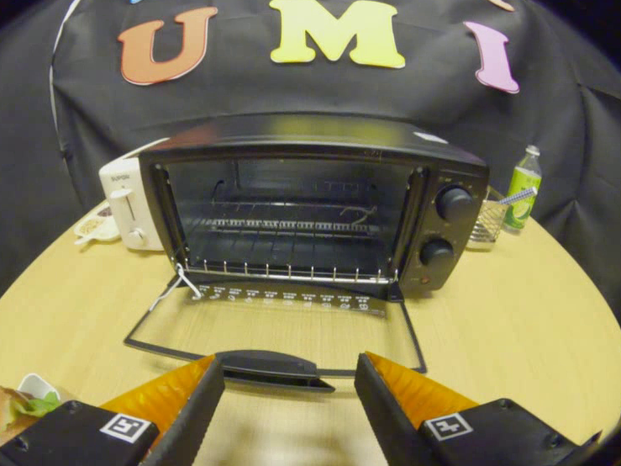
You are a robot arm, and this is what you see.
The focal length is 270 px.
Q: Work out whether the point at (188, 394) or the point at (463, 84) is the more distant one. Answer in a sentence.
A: Comparing how far the point at (188, 394) and the point at (463, 84) are from the camera, the farther is the point at (463, 84).
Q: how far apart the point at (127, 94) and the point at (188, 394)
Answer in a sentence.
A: The actual distance between the point at (127, 94) and the point at (188, 394) is close to 85.3 centimetres.
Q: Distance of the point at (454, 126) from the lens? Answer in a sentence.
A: Looking through the camera, the point at (454, 126) is about 61.2 centimetres away.
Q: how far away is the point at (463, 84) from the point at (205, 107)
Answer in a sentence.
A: The distance of the point at (205, 107) from the point at (463, 84) is about 70.2 centimetres.
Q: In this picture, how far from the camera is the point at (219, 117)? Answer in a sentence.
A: Looking through the camera, the point at (219, 117) is about 61.3 centimetres away.
